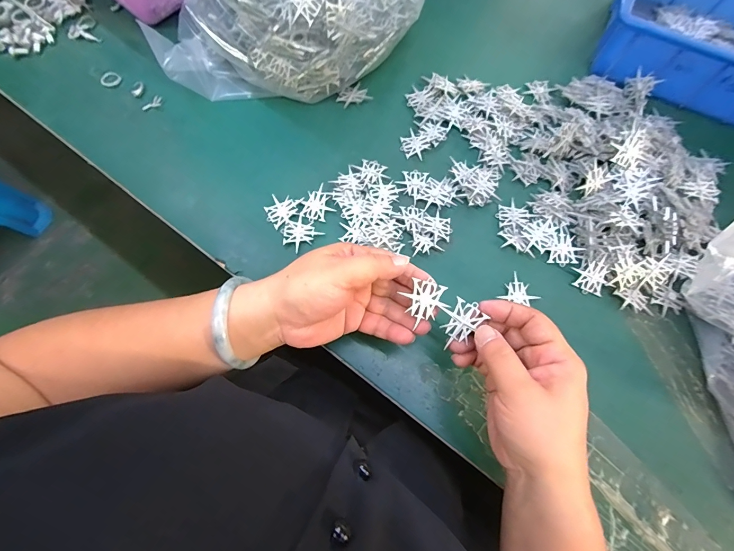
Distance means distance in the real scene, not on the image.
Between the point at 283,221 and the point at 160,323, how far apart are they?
0.148m

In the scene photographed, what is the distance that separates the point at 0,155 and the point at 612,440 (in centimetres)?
176.9

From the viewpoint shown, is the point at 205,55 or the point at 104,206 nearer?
the point at 205,55

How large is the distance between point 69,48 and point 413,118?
0.415 metres

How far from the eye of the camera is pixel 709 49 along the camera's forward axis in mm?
356

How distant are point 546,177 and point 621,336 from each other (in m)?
0.172

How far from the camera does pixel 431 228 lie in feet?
1.151

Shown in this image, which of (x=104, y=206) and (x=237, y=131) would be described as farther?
(x=104, y=206)

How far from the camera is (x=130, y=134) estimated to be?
38.2 centimetres

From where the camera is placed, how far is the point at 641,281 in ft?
1.100

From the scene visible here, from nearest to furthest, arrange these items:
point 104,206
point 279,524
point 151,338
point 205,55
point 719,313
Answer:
point 279,524 → point 151,338 → point 719,313 → point 205,55 → point 104,206

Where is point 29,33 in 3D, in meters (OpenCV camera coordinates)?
(-0.389, -0.279, 0.408)

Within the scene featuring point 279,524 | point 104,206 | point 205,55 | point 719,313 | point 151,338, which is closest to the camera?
point 279,524

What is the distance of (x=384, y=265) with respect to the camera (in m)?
0.250

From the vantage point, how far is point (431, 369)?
315 mm

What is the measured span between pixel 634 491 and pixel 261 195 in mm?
423

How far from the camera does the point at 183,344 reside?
0.250 meters

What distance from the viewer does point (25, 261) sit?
1.067 metres

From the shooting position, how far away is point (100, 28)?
16.73 inches

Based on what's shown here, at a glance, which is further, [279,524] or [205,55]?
[205,55]

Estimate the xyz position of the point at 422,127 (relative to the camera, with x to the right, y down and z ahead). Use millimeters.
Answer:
(62, -163, 391)

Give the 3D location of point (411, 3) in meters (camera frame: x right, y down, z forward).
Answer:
(0.046, -0.286, 0.372)

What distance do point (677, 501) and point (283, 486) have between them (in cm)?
32.6
